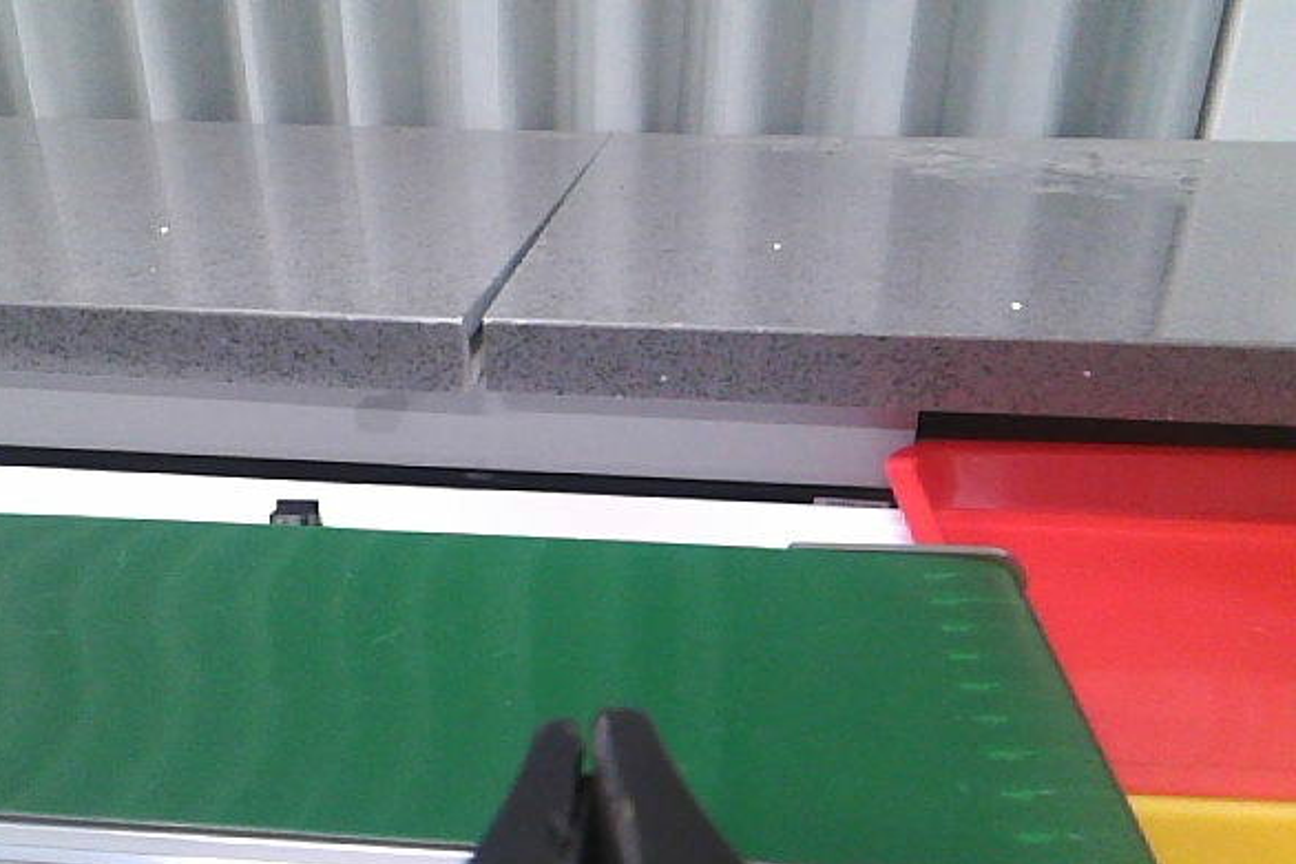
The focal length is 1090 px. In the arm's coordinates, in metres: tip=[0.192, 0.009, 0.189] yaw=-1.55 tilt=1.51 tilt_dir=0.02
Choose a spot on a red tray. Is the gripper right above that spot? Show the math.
Red tray: at (1142, 599)
Where the gripper would land: below the picture
Error right in the picture ≈ 0.245 m
Error up in the picture ≈ 0.331 m
Picture right, in the arm's axes = (cos(yaw), sin(yaw)) = (cos(-1.55), sin(-1.55)) = (0.021, -1.000)
Picture up, in the arm's axes = (-sin(yaw), cos(yaw)) = (1.000, 0.021)
Move = error right × picture right + error up × picture up = 0.245 × (0.021, -1.000) + 0.331 × (1.000, 0.021) = (0.336, -0.238) m
Goal = tip + move = (0.192, 0.009) + (0.336, -0.238) = (0.528, -0.229) m
Distance to move = √(0.336² + (-0.238)²) = 0.412 m
Lined up (within 0.02 m)? 0.412 ≥ 0.02, so no
